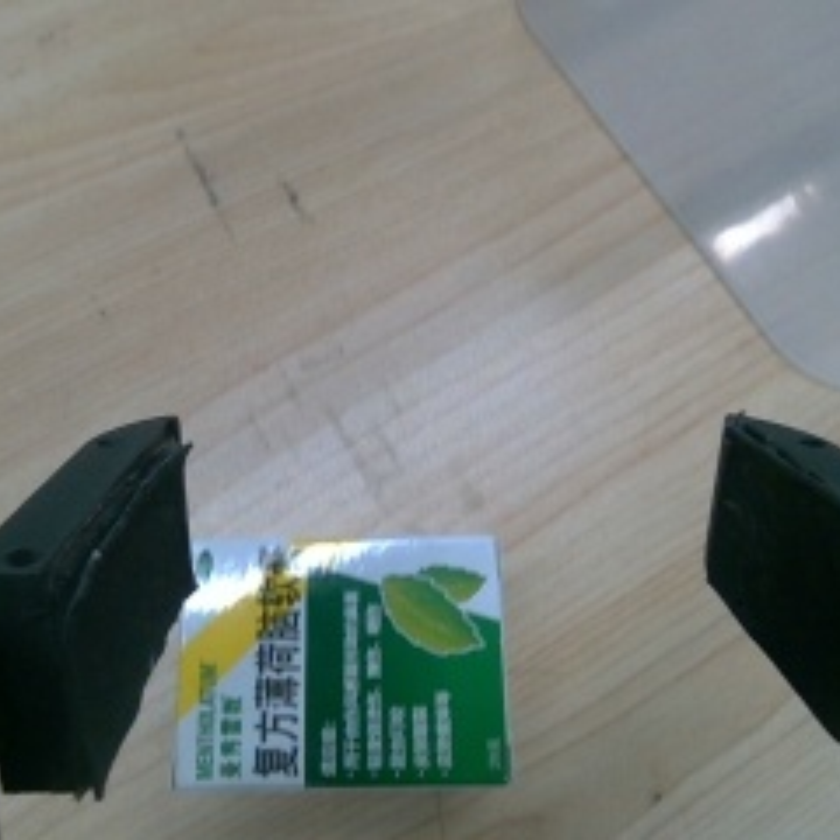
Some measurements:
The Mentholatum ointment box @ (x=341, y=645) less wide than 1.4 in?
no
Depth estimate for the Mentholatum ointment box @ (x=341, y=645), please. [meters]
0.137 m
